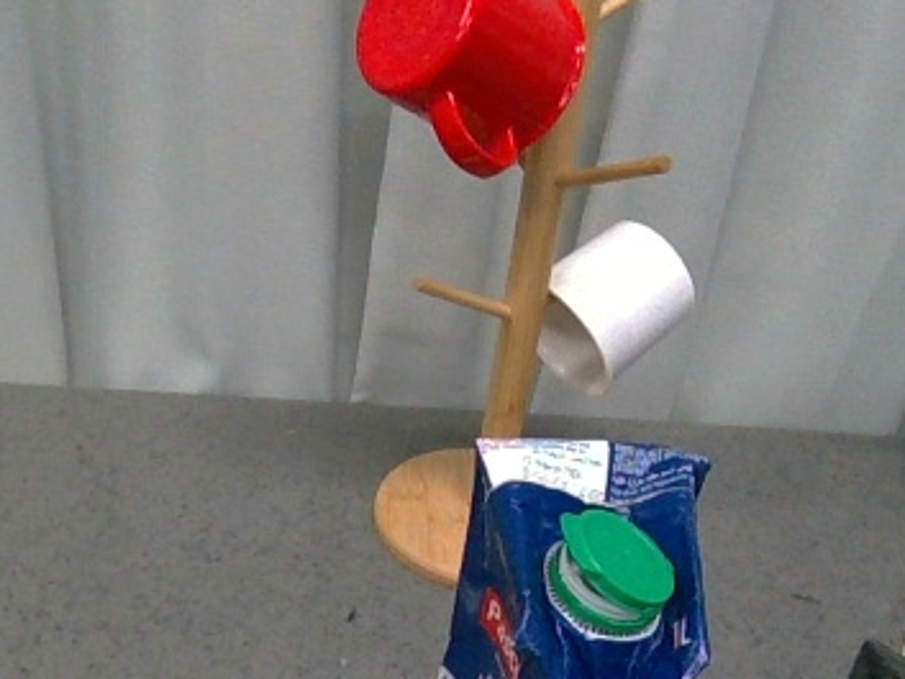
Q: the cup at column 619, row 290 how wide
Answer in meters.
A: 0.062
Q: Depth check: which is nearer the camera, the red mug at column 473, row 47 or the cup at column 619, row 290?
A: red mug
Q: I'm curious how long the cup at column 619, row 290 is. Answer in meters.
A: 0.090
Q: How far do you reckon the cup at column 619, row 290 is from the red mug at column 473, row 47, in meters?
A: 0.168
